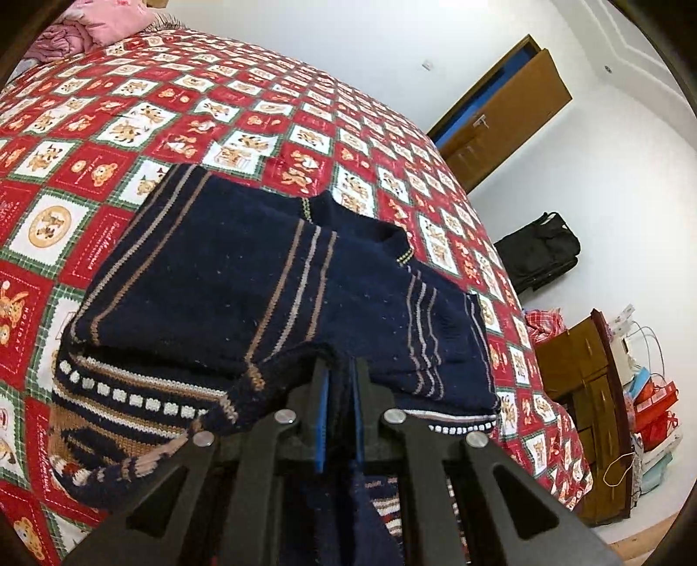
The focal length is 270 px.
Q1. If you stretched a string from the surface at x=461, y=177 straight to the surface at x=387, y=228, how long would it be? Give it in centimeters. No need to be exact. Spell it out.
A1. Two hundred twenty-one centimetres

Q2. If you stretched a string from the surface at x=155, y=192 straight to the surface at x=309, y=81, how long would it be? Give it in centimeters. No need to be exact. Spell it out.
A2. Eighty-eight centimetres

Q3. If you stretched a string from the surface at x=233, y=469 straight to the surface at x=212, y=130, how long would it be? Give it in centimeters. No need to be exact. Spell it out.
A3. Forty-three centimetres

